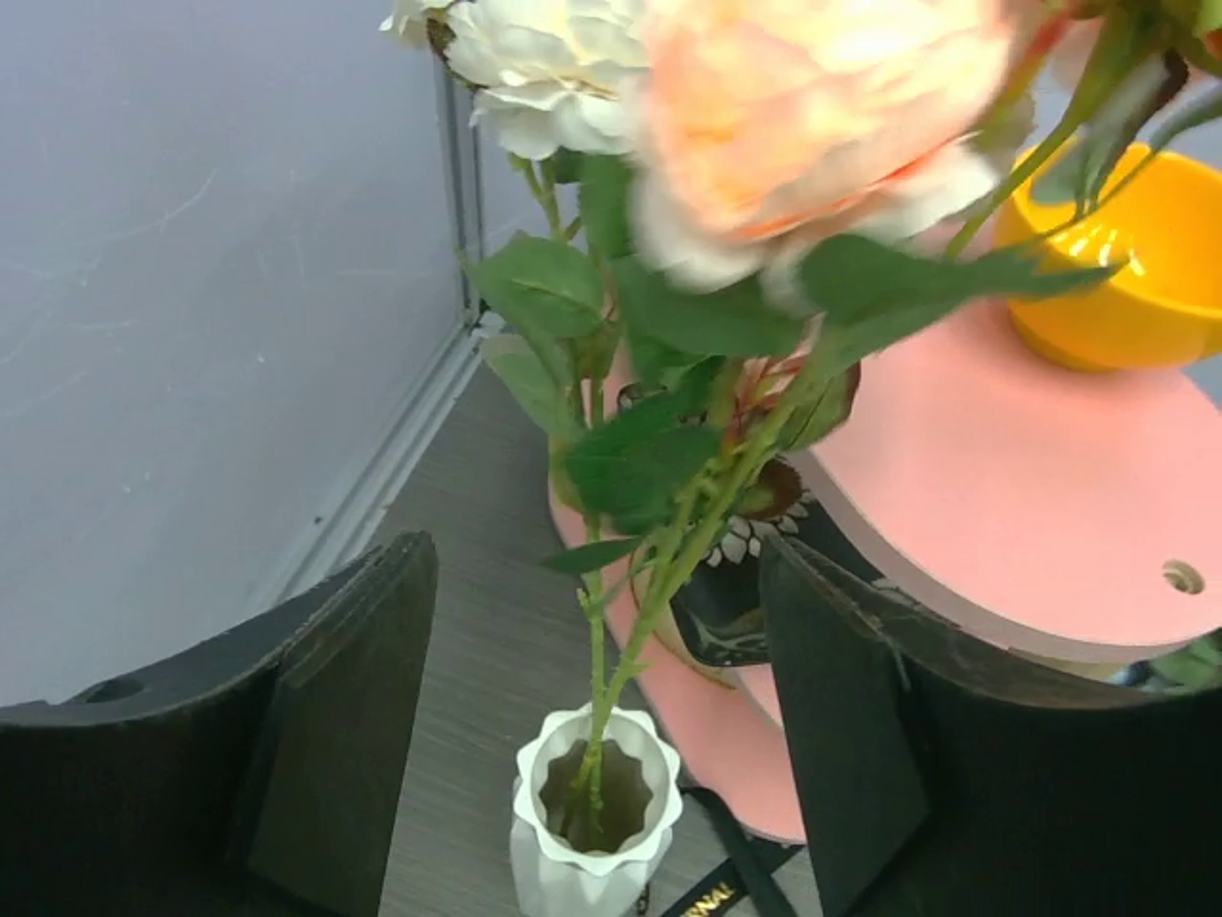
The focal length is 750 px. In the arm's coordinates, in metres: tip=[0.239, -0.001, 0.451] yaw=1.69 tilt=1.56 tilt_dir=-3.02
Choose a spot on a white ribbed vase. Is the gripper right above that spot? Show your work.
White ribbed vase: pixel (562, 883)
Going straight down, the gripper lands at: (547, 816)
Error right in the image ≈ 0.009 m
Error up in the image ≈ -0.018 m
Image right, in the arm's axes = (cos(yaw), sin(yaw)) = (cos(1.69), sin(1.69)) = (-0.119, 0.993)
Image up, in the arm's axes = (-sin(yaw), cos(yaw)) = (-0.993, -0.119)
Move = error right × image right + error up × image up = 0.009 × (-0.119, 0.993) + (-0.018) × (-0.993, -0.119) = (0.017, 0.011) m
Goal = tip + move = (0.239, -0.001) + (0.017, 0.011) = (0.256, 0.010) m
Distance to move = √(0.017² + 0.011²) = 0.02025 m
Lined up (within 0.02 m)? 0.02025 ≥ 0.02, so no
